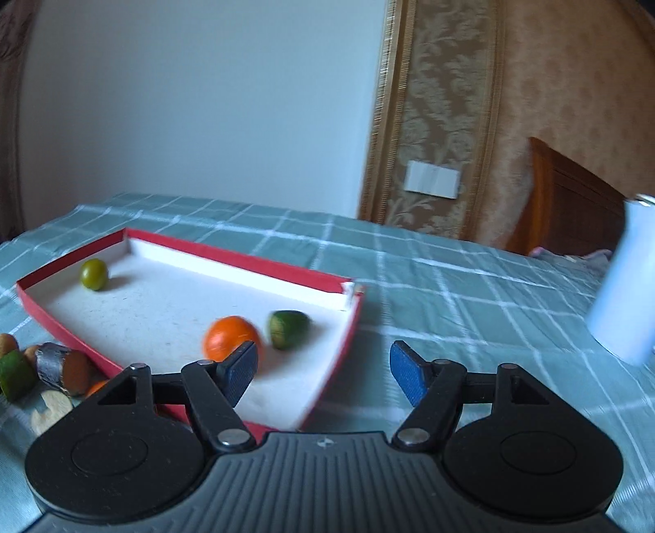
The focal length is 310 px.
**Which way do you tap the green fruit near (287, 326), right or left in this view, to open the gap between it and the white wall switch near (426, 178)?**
left

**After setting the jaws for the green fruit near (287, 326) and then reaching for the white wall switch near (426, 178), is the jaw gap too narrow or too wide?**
too narrow

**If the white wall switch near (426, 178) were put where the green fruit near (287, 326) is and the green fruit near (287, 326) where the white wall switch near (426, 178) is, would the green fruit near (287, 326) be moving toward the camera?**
no

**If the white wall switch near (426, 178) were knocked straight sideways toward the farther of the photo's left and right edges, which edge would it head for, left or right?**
left

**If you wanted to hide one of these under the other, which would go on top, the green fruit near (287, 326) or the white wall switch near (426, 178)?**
the white wall switch

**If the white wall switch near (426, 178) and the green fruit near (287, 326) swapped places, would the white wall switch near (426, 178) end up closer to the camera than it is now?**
yes

